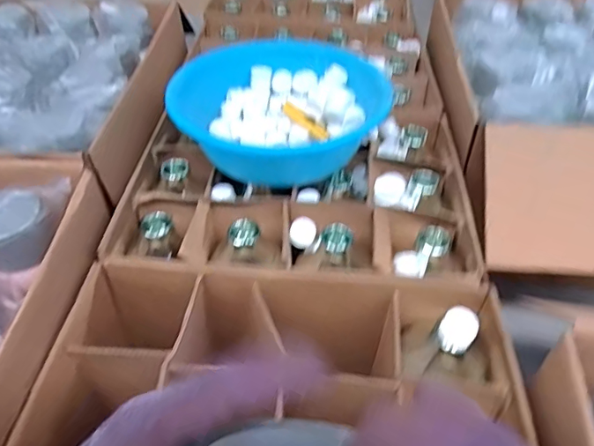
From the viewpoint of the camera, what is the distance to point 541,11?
1.313 m

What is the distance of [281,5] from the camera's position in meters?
1.463

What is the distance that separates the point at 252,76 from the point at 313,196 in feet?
0.995

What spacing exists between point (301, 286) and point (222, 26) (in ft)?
3.031

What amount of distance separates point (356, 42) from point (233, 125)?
1.711 ft

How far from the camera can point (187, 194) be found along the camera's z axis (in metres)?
0.924

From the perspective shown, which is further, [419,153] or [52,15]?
[52,15]

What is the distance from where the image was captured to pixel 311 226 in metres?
0.851

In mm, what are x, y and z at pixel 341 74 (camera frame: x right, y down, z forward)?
(84, -281, 952)

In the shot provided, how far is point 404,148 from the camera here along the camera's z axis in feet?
3.247

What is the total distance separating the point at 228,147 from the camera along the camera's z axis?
2.804 ft

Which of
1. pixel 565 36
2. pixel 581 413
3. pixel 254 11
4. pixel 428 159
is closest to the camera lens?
pixel 581 413

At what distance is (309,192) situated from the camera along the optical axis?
872 millimetres

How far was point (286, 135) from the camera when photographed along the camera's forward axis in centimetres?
92.3

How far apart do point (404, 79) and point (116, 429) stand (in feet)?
3.708

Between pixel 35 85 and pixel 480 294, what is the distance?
2.980ft

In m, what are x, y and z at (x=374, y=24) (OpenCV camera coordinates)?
(0.211, -0.545, 1.378)

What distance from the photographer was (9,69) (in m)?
1.046

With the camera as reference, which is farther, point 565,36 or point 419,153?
point 565,36

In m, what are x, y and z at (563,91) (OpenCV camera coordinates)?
(0.533, -0.263, 1.004)

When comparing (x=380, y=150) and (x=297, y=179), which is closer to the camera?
(x=297, y=179)

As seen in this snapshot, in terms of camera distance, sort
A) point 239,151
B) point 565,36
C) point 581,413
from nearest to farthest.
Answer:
1. point 581,413
2. point 239,151
3. point 565,36

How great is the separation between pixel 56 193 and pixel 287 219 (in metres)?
0.355
